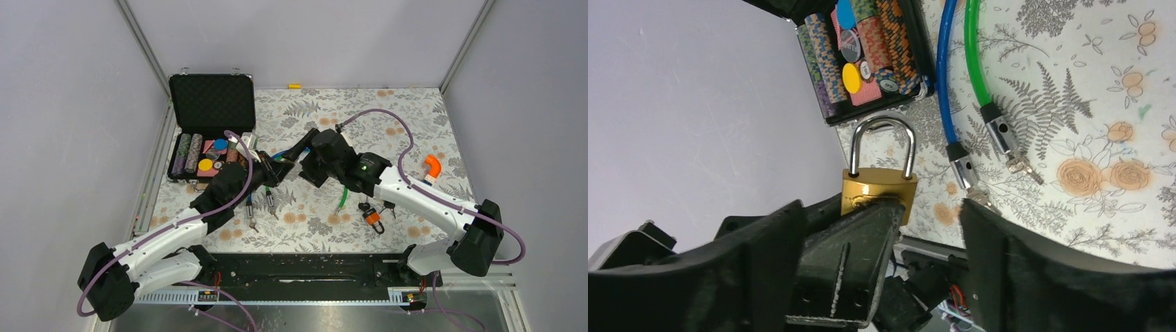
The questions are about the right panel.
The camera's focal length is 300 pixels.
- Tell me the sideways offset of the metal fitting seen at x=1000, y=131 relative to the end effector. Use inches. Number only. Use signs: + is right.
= +5.0
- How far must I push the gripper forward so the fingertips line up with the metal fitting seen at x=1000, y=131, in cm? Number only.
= 16.1
